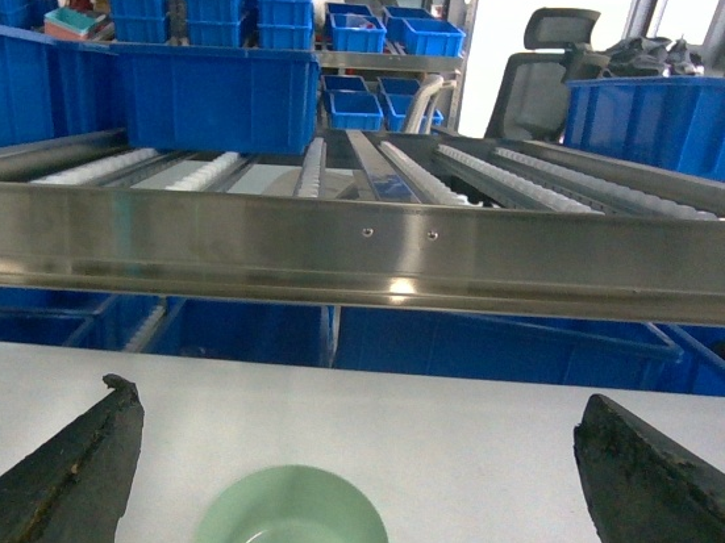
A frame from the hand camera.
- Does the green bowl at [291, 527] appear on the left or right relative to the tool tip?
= left
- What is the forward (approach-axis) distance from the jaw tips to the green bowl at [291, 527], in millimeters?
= 164
